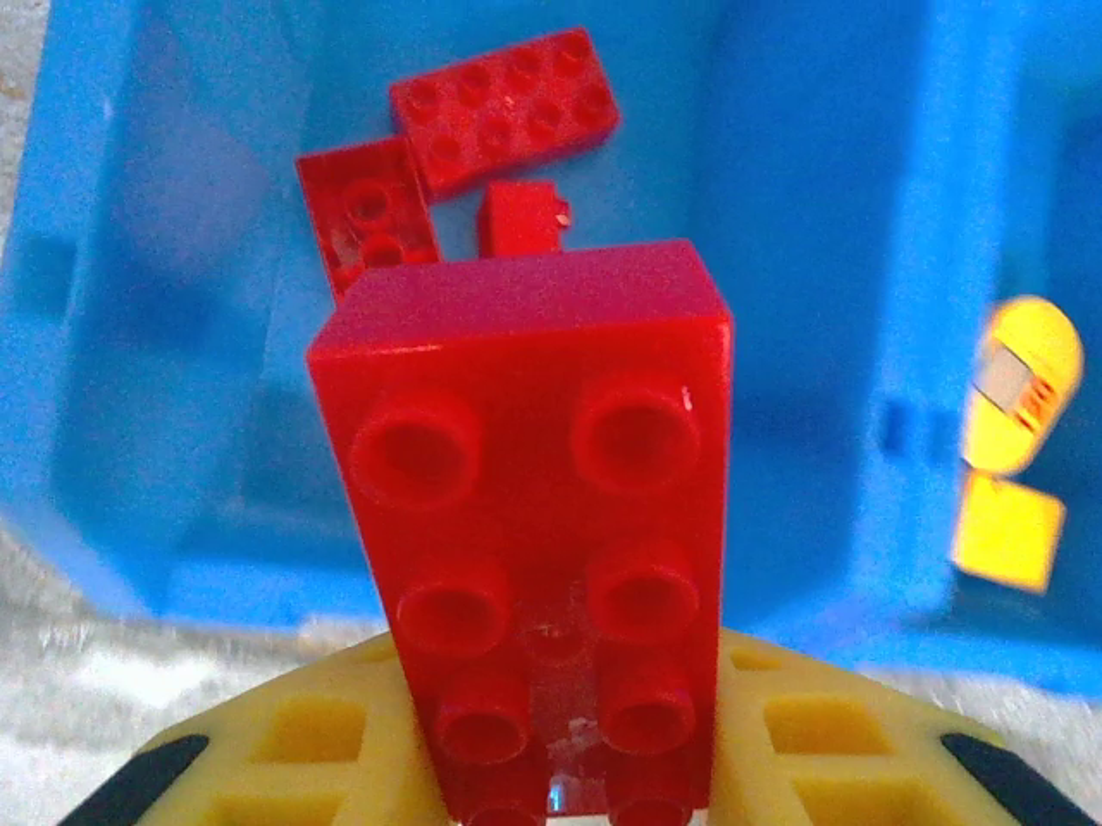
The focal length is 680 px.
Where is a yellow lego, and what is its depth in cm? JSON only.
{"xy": [1008, 523], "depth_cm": 22.3}
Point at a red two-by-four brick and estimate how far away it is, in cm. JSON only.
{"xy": [526, 408], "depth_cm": 5.2}
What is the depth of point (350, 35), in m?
0.207
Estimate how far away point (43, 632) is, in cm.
19.3
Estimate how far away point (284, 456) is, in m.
0.204
